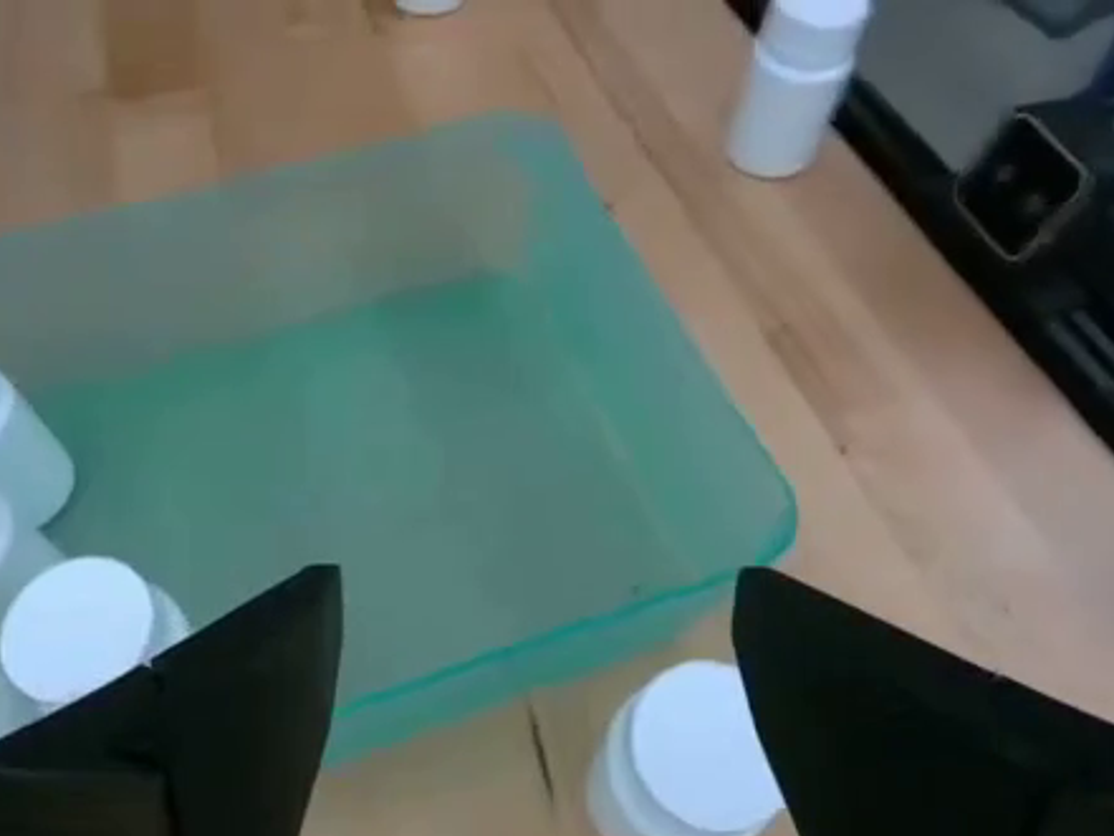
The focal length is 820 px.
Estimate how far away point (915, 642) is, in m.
0.08
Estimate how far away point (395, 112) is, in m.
0.40
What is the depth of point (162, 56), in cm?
43.3
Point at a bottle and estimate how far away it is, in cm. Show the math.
Position in the image: (804, 51)
Edges: (752, 71), (842, 97)
Size in pixels = √((842 - 752)² + (97 - 71)²) = 94 px
Actual size ≈ 3.8 cm
Depth = focal length × actual size / size in pixels = 820 × 3.8 / 94 = 33.1 cm
